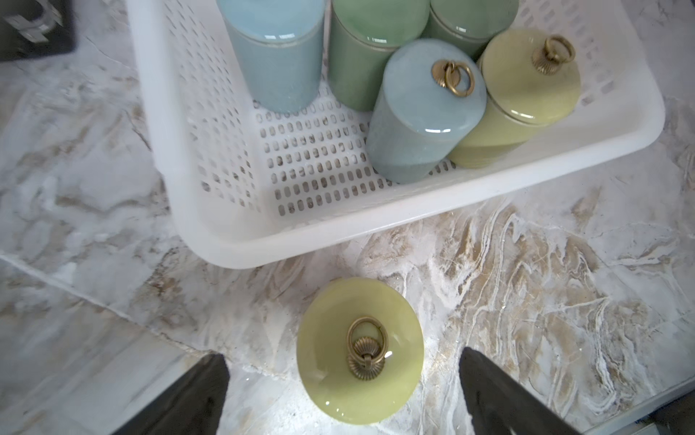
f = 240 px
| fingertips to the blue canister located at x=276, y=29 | Left: 5 cm, then up: 12 cm, then forward: 14 cm |
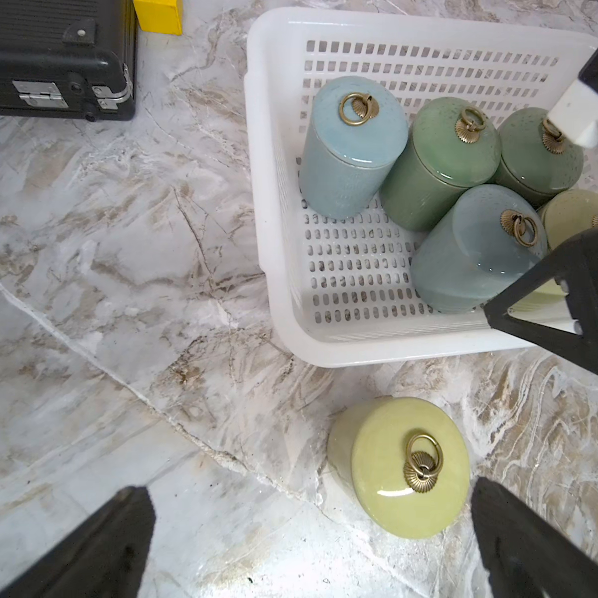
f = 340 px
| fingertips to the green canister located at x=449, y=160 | Right: 11 cm, then up: 7 cm, then forward: 22 cm |
